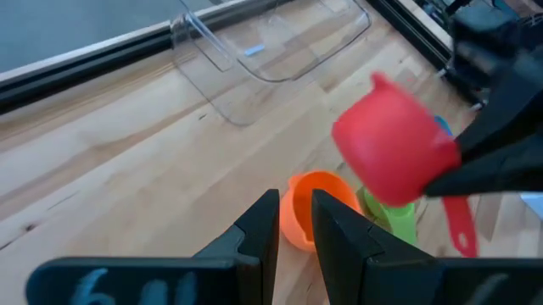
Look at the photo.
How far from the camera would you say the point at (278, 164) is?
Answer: 14.2 inches
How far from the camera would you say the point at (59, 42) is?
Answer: 48.6 inches
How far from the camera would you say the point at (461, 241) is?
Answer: 7.8 inches
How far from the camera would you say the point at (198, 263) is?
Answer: 1.4 inches
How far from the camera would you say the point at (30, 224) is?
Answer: 9.4 inches
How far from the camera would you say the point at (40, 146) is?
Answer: 10.5 inches
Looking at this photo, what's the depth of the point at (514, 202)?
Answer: 20.2 inches
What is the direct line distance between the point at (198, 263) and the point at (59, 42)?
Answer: 63.9 inches
